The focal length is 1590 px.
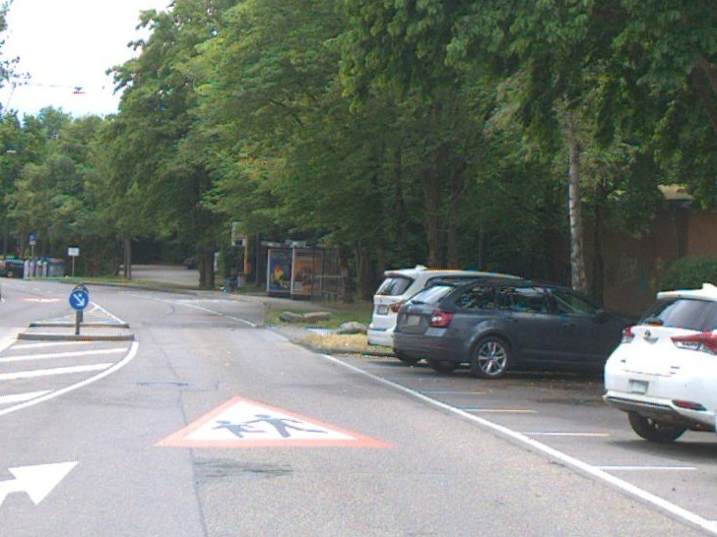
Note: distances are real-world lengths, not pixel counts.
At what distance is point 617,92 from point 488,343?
8119mm

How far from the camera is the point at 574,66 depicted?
29.2 m

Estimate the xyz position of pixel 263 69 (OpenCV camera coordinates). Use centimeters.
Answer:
(-264, -527, 4403)

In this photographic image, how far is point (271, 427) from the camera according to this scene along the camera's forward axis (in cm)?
1552

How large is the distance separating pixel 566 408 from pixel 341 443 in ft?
17.9

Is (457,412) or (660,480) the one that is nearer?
(660,480)

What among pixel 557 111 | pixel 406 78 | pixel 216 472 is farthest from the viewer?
pixel 557 111

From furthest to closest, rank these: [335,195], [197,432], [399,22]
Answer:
[335,195] → [399,22] → [197,432]

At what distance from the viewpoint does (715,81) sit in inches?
987

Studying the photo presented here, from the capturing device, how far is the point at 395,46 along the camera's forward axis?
78.2 ft

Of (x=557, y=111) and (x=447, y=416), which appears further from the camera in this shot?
(x=557, y=111)

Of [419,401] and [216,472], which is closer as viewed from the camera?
[216,472]

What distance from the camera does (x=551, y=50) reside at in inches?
973

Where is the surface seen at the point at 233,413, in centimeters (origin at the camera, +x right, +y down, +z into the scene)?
(-133, 148, 1692)

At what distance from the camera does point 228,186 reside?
244 ft

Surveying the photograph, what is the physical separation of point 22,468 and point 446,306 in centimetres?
1306

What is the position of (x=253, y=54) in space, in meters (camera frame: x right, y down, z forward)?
(-3.03, -5.86, 45.51)

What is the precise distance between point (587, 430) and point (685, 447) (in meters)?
1.41

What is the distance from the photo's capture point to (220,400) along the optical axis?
60.6 ft

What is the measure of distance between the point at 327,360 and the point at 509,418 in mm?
10085

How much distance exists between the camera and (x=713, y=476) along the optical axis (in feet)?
41.9

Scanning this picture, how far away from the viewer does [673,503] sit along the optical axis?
11.1 metres

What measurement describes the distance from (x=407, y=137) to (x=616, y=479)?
3196 centimetres
